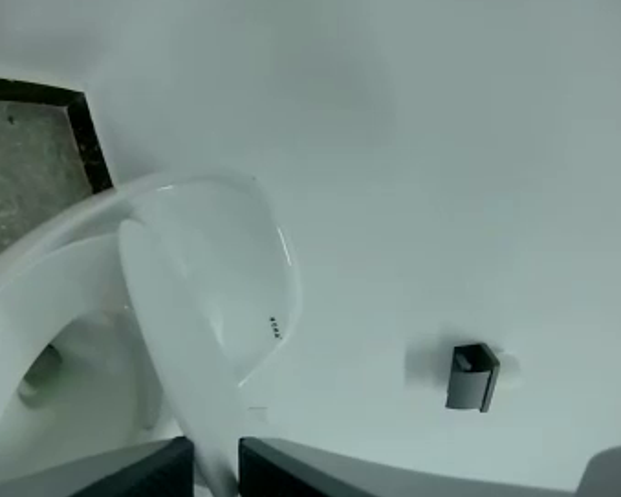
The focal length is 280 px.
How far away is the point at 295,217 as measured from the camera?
754mm

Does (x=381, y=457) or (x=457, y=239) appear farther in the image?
(x=381, y=457)

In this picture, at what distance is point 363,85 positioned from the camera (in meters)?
0.676

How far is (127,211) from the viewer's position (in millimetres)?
314

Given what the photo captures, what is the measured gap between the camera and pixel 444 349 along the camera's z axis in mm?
816

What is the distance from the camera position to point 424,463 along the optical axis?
3.023 feet

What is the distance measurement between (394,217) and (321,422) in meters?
0.729

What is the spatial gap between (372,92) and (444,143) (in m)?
0.209

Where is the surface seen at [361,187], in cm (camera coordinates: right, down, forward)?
(13.0, -15.2, 73.3)

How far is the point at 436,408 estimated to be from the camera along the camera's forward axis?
2.825ft

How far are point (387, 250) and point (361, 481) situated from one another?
28.56 inches

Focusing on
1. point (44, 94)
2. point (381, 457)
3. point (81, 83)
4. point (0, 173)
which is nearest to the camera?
point (0, 173)

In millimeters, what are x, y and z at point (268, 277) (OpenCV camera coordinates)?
(-73, 51, 488)

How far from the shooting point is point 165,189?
0.349m

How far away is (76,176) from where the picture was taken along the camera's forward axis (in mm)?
680

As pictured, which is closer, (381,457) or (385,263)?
(385,263)

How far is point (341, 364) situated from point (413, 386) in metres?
0.251

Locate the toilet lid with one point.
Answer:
(167, 314)
